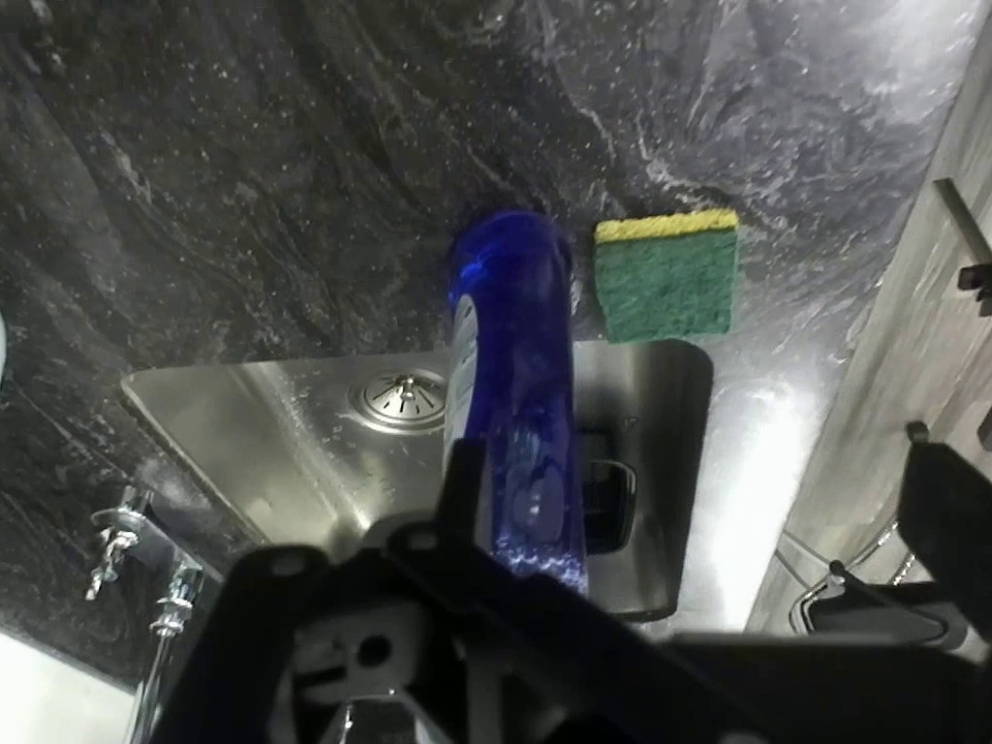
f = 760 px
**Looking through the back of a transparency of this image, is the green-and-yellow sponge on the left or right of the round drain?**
Left

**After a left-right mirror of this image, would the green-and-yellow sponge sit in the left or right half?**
Left

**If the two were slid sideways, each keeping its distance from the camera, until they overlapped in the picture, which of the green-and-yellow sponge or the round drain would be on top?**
The green-and-yellow sponge

